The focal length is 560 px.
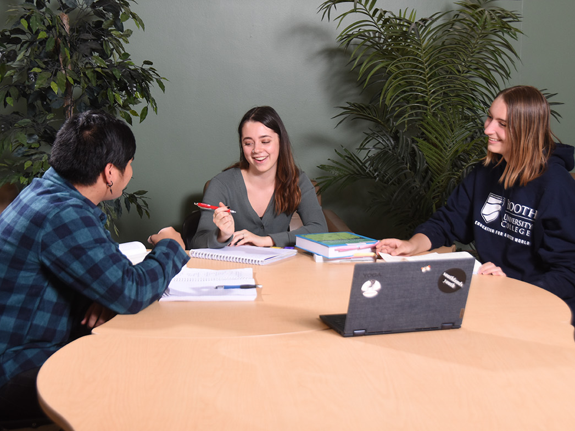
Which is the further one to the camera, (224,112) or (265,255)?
(224,112)

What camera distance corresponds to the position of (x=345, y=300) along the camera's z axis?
1.55 meters

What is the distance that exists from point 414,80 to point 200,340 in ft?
8.22

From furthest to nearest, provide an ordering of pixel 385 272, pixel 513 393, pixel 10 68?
pixel 10 68, pixel 385 272, pixel 513 393

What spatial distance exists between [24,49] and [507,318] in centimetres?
261

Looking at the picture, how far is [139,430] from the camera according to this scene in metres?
0.89

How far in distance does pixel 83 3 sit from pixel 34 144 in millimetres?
1119

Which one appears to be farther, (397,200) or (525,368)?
(397,200)

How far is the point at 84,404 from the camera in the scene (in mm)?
978

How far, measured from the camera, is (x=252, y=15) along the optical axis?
12.7 feet

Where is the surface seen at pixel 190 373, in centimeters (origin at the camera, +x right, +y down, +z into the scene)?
(-19, 31, 109)

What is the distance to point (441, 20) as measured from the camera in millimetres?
4006

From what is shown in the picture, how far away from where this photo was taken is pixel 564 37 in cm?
417

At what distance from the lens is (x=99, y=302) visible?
57.0 inches

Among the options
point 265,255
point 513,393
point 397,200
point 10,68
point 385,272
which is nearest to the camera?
point 513,393

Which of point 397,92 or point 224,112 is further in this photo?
point 224,112

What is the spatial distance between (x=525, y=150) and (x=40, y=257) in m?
1.61

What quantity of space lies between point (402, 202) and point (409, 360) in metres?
2.57

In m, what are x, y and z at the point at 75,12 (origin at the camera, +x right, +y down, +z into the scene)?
(-1.38, -1.32, 3.61)

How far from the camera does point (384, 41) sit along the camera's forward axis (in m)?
3.47

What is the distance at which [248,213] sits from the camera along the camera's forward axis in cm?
267

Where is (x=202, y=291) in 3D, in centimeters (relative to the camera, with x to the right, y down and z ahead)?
(-24, 22, 158)

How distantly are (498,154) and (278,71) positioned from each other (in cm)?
213
